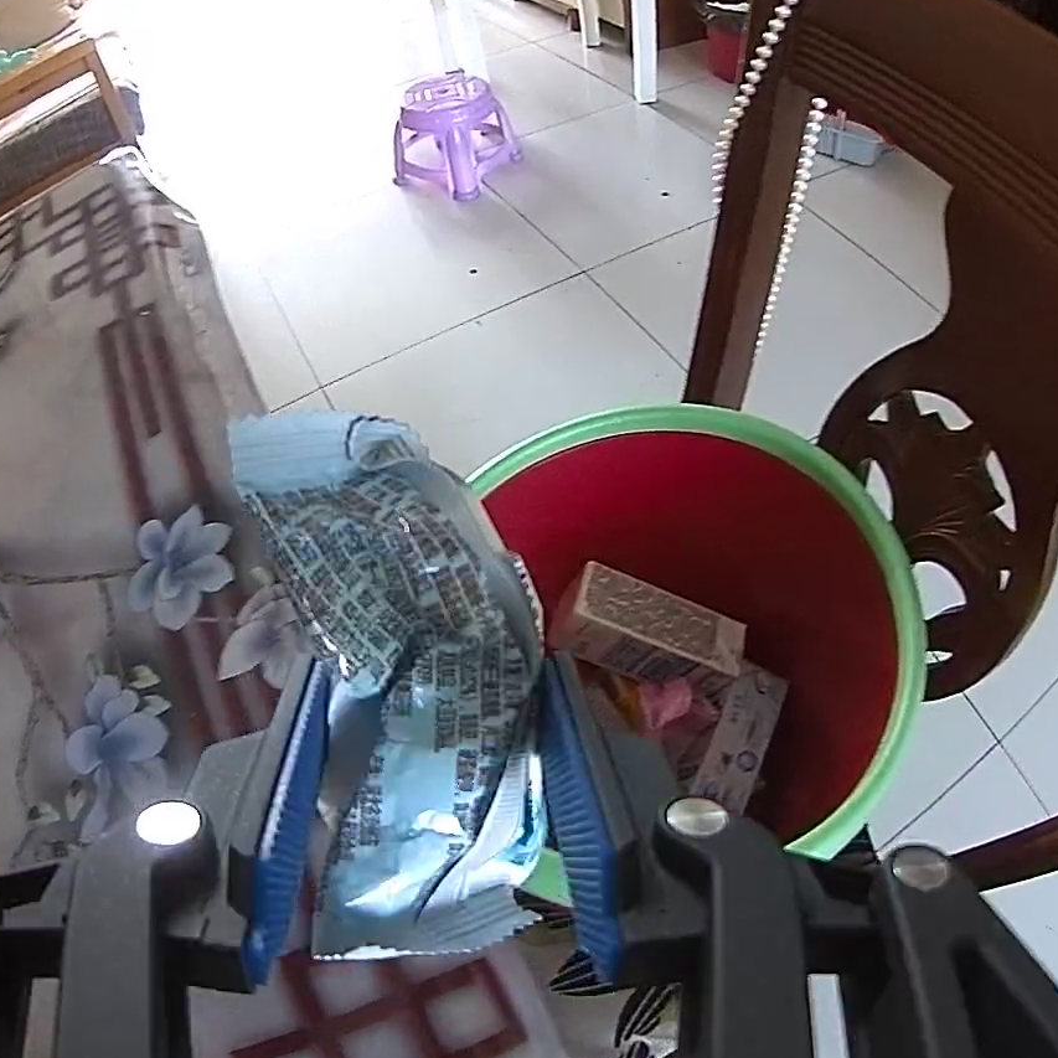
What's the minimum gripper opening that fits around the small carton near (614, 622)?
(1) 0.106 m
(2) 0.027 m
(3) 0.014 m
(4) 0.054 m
(4) 0.054 m
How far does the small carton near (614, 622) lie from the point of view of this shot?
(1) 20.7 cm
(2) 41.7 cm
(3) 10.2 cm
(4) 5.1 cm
(2) 41.7 cm
